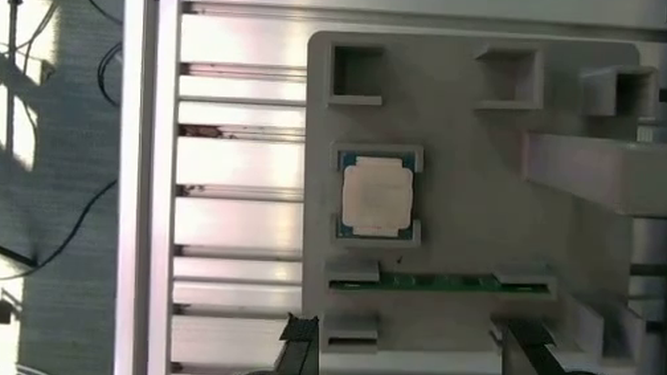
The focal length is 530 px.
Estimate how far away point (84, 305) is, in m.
1.168
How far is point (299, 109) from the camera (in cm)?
34.4
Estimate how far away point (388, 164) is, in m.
0.326
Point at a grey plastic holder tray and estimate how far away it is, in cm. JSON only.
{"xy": [458, 98], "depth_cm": 33.9}
